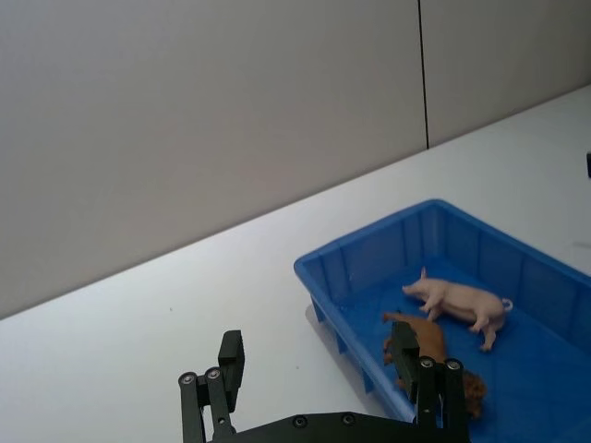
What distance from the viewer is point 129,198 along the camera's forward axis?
51.6cm

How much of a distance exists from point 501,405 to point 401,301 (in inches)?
4.98

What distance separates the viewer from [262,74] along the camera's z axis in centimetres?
51.5

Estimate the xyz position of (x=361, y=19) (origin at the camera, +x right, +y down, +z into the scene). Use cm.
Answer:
(9.5, -29.0, 53.4)

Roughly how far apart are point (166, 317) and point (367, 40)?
484 millimetres

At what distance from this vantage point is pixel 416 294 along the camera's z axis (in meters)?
0.355

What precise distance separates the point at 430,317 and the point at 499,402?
0.086m

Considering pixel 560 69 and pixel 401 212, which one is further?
pixel 560 69

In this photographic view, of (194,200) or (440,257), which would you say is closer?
(440,257)

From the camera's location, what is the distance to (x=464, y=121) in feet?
2.233

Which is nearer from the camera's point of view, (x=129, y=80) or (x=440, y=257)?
(x=440, y=257)

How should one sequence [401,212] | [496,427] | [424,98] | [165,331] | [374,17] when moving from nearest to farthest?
[496,427]
[401,212]
[165,331]
[374,17]
[424,98]

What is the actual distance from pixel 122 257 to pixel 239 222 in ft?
0.603

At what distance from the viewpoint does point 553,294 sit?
28.7 centimetres

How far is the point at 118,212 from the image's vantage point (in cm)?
51.7

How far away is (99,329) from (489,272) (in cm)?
44.7

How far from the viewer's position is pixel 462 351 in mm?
309

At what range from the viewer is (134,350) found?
403mm

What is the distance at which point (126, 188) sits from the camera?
50.9 cm

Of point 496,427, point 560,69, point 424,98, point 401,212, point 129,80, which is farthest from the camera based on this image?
point 560,69

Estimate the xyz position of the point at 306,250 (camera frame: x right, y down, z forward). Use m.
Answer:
(0.012, 0.046, 0.489)

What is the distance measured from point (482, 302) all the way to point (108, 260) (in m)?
0.496

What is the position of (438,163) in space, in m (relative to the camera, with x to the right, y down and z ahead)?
(0.237, -0.087, 0.609)
